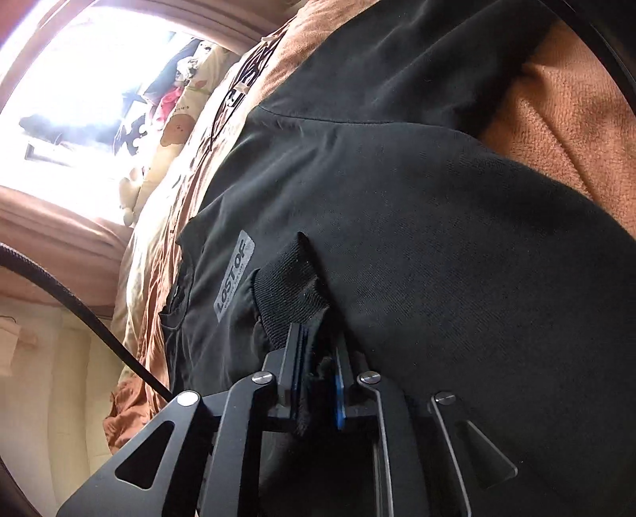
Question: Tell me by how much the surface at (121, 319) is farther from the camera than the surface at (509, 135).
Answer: Around 92.9cm.

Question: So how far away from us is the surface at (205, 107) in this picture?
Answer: Around 108.7cm.

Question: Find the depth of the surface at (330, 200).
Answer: Around 16.9cm.

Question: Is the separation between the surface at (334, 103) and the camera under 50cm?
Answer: Yep.

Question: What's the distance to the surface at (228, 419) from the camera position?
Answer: Around 6.2cm.

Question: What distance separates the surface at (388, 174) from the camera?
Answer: Around 13.9cm.

